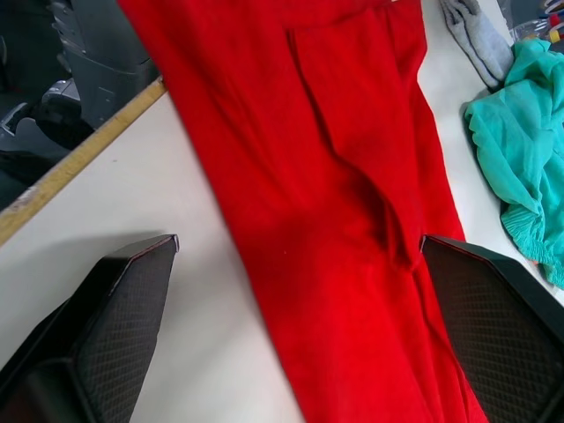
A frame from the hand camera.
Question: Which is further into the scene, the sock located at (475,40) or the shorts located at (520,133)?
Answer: The sock.

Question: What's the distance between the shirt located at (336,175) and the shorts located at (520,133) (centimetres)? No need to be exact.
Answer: 26 centimetres.

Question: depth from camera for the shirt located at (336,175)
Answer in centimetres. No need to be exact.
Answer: 16 centimetres.

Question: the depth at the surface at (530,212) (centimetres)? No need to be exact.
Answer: 33 centimetres.

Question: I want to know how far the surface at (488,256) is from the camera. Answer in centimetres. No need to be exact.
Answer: 7 centimetres.

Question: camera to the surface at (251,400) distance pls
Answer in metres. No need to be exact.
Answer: 0.12 metres.

